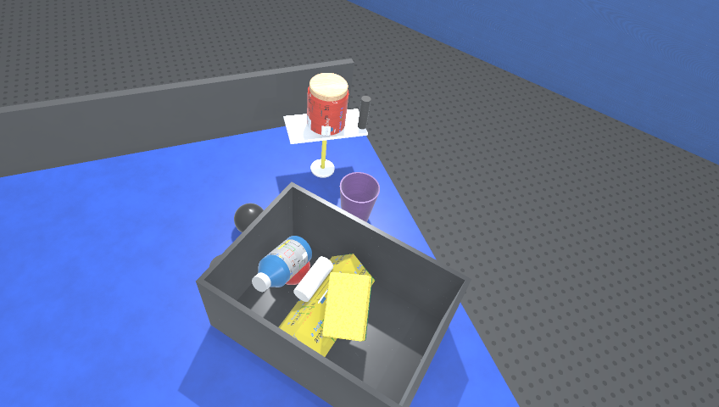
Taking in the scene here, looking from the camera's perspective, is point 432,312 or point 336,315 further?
point 432,312

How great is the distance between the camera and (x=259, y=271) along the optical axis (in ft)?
2.555

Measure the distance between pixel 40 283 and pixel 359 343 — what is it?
0.622m

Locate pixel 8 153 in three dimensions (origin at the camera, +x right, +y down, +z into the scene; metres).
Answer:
(-0.803, -0.116, 1.046)

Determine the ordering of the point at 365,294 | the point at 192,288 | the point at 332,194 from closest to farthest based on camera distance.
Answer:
the point at 365,294
the point at 192,288
the point at 332,194

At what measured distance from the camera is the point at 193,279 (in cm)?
91.6

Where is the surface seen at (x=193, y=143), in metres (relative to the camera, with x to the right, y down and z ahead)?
(-0.416, -0.150, 1.146)

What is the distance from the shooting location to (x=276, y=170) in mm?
1120

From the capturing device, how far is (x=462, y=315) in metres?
0.933

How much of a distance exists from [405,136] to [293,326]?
1.765 meters

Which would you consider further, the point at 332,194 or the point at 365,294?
the point at 332,194

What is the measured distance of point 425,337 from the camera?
89.0cm

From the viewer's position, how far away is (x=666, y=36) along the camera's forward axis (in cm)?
231.3

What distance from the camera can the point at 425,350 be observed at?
0.874m

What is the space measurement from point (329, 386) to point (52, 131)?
0.859m

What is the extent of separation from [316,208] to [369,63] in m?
2.110

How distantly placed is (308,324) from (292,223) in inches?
9.93

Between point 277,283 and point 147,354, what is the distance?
274 millimetres

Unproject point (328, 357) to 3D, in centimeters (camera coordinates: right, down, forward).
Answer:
(-5.7, 28.5, 84.6)

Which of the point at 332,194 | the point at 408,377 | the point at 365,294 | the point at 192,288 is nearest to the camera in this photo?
the point at 365,294

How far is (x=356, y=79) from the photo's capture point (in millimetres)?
2683

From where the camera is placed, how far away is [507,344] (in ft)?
5.745

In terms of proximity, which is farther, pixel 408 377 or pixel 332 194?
pixel 332 194
